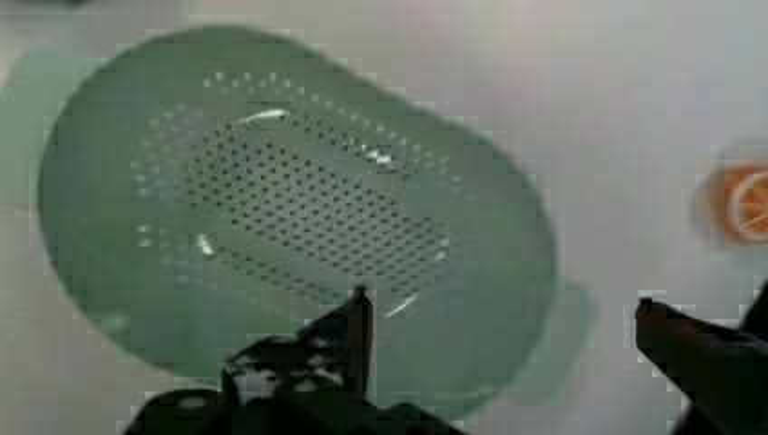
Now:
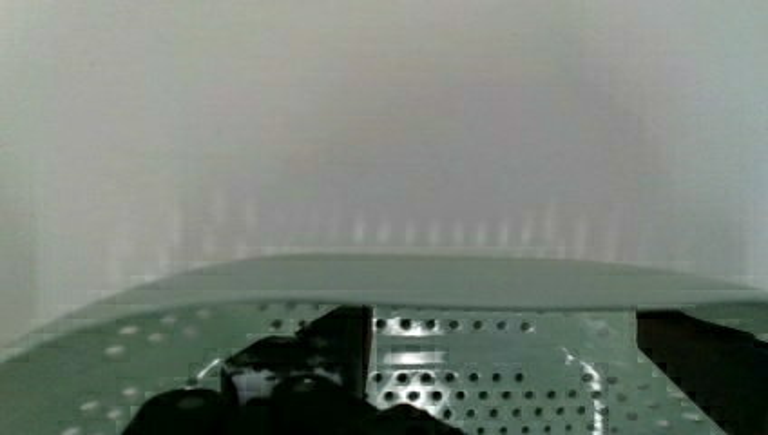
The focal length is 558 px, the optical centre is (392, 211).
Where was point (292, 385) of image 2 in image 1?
on the gripper
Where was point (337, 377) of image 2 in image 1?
on the gripper
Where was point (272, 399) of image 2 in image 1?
on the gripper
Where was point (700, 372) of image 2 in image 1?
on the gripper
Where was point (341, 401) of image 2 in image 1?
on the gripper
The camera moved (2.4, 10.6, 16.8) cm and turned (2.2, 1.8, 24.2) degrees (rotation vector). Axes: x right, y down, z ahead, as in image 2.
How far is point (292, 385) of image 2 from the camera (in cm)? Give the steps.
In image 1: it moves with the camera, so can't triangulate
Depth by eye: about 10.4 cm
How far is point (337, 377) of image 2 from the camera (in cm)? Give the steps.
In image 1: it moves with the camera, so can't triangulate
Depth by eye: about 11.3 cm
